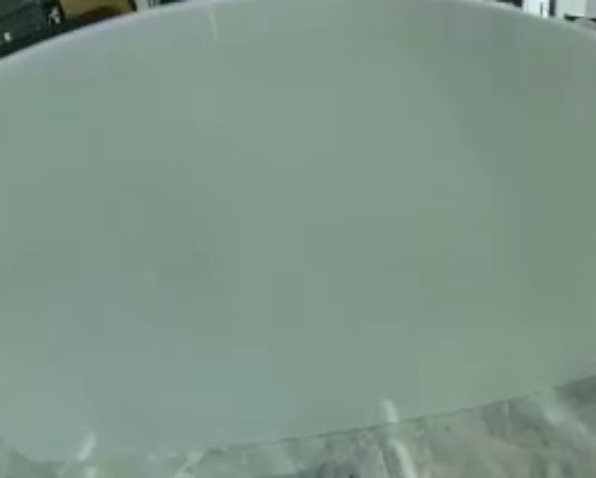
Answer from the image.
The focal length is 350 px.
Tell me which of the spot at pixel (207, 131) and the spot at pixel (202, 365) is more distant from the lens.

The spot at pixel (202, 365) sits farther back.

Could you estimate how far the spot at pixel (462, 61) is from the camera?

The camera is 27.0 cm from the spot at pixel (462, 61).

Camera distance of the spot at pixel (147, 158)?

The spot at pixel (147, 158) sits about 24.4 cm away.

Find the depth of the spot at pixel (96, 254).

I'd say 26.9 cm.

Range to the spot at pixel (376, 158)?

About 29.5 cm.

